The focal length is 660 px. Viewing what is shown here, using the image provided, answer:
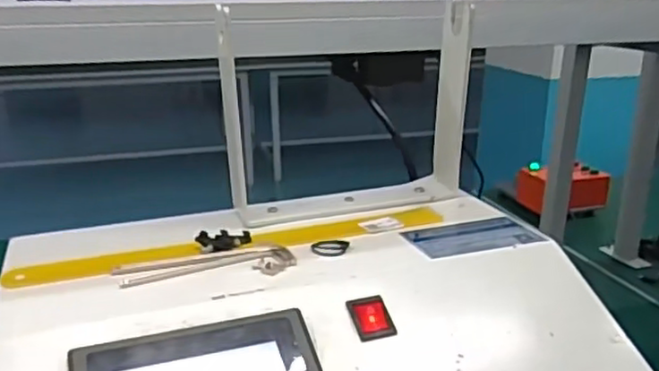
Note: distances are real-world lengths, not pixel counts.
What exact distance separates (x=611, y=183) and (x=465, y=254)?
922mm

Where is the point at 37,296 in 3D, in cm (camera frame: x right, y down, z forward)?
(-18.8, 7.2, 41.8)

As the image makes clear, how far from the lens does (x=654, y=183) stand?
116.3 cm

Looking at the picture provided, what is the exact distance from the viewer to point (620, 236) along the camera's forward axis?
1138mm

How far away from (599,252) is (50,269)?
0.969 m

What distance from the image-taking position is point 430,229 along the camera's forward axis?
52.2cm

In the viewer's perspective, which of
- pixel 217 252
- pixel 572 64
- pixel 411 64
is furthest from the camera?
pixel 572 64

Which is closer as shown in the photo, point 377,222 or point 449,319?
point 449,319

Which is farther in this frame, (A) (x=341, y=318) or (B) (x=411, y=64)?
(B) (x=411, y=64)

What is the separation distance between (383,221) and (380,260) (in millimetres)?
70

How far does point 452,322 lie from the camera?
426mm

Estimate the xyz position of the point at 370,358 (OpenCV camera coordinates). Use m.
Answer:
(0.025, 0.107, 0.397)

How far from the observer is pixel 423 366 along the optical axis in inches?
15.73

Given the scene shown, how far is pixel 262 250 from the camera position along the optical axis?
478mm

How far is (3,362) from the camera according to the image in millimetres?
362

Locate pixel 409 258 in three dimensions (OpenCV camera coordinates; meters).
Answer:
(0.058, 0.054, 0.473)

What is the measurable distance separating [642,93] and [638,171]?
128 mm

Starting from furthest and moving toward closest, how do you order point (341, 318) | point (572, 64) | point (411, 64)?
point (572, 64)
point (411, 64)
point (341, 318)

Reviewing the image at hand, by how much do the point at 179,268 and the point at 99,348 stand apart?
0.304 ft

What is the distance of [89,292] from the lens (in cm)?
42.6

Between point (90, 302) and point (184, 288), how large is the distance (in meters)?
0.059

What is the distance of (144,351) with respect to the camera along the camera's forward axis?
37.5 cm

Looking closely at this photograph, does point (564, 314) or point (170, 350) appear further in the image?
point (564, 314)
